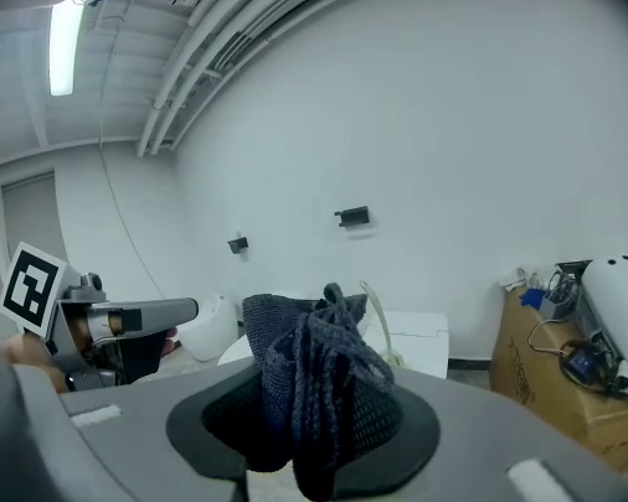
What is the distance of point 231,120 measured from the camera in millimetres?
1404

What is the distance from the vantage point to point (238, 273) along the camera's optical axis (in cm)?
191.2

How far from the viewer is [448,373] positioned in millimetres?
953

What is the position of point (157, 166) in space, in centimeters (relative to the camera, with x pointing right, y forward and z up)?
(-211.3, 195.9, 119.0)

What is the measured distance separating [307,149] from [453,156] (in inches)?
33.24

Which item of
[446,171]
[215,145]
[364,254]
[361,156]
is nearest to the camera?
[446,171]

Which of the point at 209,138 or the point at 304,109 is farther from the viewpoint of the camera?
the point at 209,138

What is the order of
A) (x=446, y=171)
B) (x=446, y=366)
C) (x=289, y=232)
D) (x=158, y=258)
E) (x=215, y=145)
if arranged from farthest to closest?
(x=158, y=258) → (x=215, y=145) → (x=289, y=232) → (x=446, y=171) → (x=446, y=366)

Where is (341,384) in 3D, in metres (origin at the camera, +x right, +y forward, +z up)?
(0.014, 0.076, -0.063)

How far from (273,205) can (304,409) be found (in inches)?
57.15

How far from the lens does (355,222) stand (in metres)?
1.07

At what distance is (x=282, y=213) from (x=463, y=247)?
118.9cm

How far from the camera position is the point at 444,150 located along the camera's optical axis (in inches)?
30.02

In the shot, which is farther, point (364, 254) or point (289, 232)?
point (289, 232)

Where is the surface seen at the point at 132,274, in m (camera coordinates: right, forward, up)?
(-2.147, 1.639, -0.252)

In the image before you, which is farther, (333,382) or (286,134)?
(286,134)

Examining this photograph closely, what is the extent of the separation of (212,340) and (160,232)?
1.56 meters

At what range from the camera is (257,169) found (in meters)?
1.40

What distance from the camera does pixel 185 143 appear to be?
1.88 metres

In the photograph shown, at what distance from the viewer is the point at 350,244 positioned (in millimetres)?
1184

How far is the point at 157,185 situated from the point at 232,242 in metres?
1.57

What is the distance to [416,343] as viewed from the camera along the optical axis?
0.74 meters

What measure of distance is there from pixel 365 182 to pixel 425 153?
352mm
